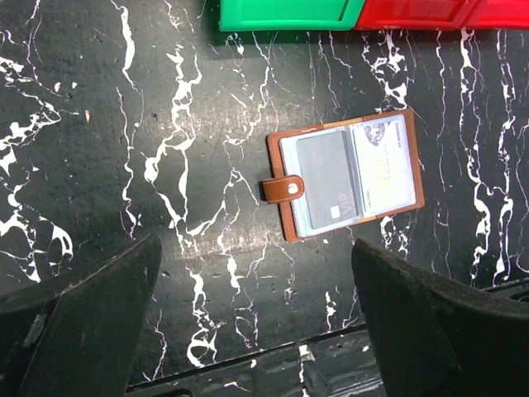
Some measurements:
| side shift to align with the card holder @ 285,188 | right 24 mm |
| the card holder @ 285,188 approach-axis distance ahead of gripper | 105 mm |
